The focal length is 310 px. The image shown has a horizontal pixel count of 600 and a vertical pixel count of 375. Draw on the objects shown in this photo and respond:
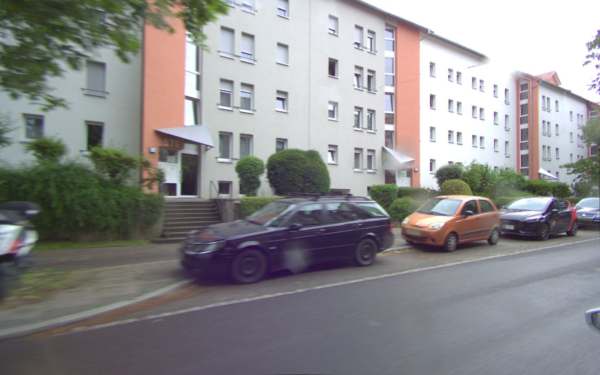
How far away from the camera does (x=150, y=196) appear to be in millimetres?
10566

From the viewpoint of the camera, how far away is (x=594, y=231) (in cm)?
1214

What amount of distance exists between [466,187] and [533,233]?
951 centimetres

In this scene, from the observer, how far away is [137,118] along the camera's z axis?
14.9m

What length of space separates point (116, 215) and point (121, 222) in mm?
324

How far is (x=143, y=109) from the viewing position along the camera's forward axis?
43.7 ft

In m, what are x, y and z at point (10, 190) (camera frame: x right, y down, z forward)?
(-8.54, 0.03, 9.01)

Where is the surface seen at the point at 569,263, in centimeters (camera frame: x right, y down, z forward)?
(586, 155, 674)

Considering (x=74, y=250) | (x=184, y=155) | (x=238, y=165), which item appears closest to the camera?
(x=74, y=250)

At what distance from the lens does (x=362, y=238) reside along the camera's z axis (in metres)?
6.72

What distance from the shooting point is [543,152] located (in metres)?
34.8

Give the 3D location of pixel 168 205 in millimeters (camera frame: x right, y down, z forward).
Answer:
(-5468, 614, 12579)

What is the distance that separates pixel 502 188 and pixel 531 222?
1576 cm

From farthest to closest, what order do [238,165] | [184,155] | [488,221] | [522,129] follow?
[522,129] > [184,155] > [238,165] > [488,221]

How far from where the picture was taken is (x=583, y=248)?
845cm

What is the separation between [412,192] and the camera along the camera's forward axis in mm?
17802

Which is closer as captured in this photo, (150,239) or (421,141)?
(150,239)

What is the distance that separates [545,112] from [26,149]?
45551mm

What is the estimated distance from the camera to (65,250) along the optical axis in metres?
8.58

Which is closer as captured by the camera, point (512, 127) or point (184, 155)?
point (184, 155)

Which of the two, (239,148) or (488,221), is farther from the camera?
(239,148)

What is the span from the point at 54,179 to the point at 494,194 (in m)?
25.9

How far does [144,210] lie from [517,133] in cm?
3727
